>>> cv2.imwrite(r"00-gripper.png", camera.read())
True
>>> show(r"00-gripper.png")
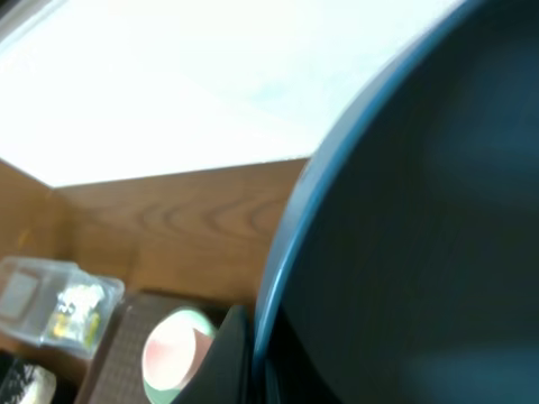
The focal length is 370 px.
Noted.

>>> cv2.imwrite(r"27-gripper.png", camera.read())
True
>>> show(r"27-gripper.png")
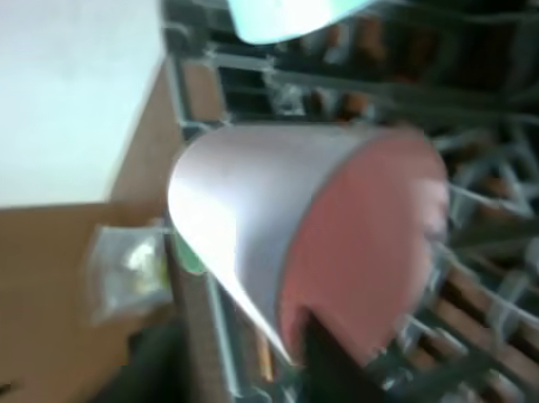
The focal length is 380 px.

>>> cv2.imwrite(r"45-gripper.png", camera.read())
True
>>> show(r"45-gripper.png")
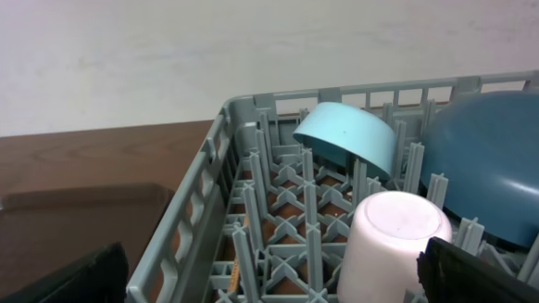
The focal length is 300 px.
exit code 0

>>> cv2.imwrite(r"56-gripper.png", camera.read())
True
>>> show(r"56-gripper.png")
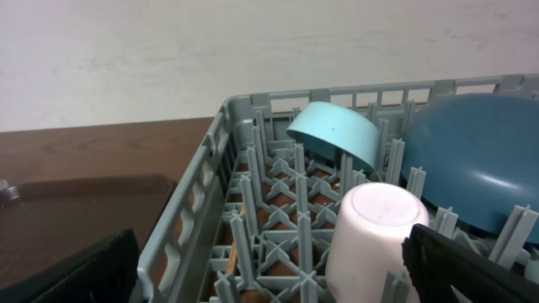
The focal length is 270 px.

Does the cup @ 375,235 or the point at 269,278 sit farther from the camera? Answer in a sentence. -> In this photo, of the cup @ 375,235 and the point at 269,278, the more distant one is the point at 269,278.
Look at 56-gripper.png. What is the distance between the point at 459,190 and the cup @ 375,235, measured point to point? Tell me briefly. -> From the point at 459,190 to the cup @ 375,235 it is 13.1cm.
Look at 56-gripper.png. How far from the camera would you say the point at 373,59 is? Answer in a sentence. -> The distance between the lens and the point at 373,59 is 55.6cm.
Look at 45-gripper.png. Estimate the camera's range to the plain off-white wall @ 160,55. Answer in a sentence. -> From the lens, the plain off-white wall @ 160,55 is about 58.4cm away.
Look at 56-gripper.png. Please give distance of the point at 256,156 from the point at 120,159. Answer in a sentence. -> The Euclidean distance from the point at 256,156 to the point at 120,159 measures 33.2cm.
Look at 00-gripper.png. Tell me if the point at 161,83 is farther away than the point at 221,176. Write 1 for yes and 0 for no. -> 0
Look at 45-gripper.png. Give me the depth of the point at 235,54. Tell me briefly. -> The point at 235,54 sits 57.5cm from the camera.
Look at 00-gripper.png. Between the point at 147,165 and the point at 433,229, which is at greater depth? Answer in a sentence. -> Between the point at 147,165 and the point at 433,229, the one lying at greater depth is the point at 147,165.
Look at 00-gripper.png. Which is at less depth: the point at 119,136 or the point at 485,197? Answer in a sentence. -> Of the point at 119,136 and the point at 485,197, the shallower in depth is the point at 485,197.
